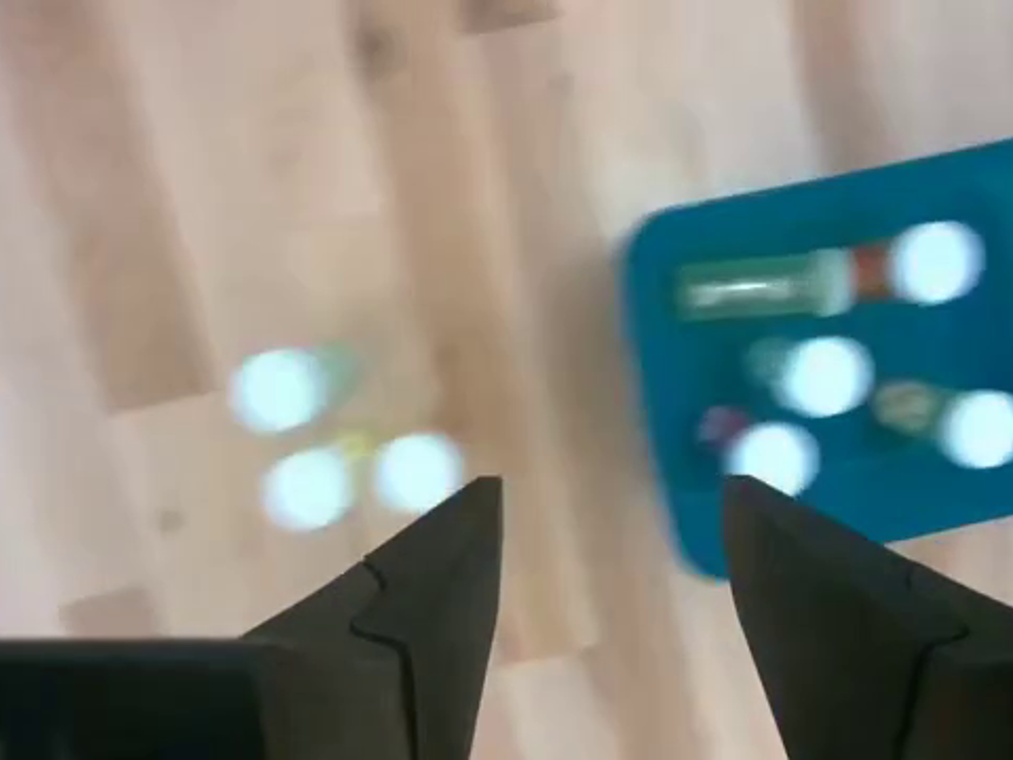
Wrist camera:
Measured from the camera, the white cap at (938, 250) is 23 centimetres away.
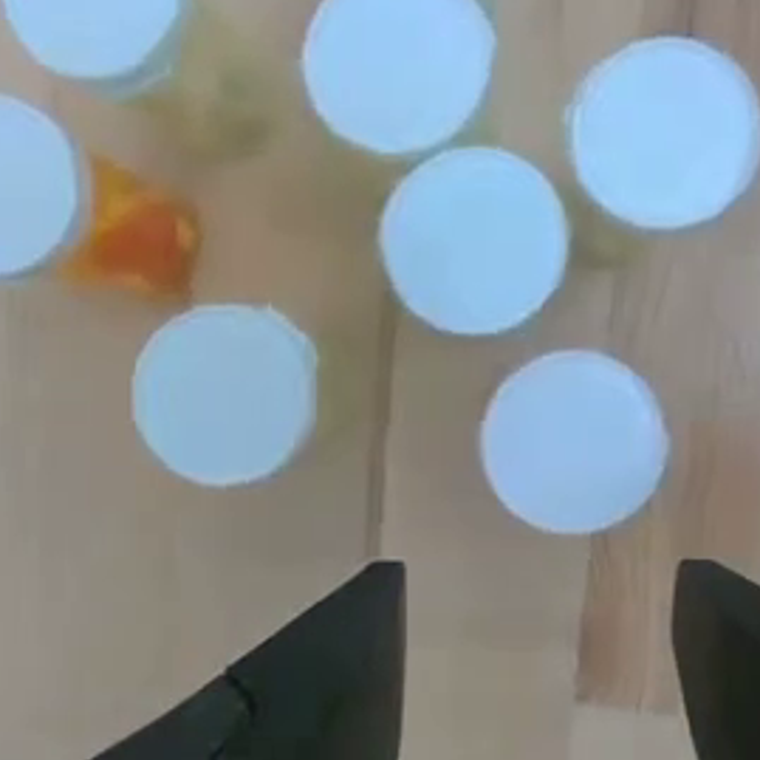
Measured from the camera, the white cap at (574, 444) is 13 centimetres away.
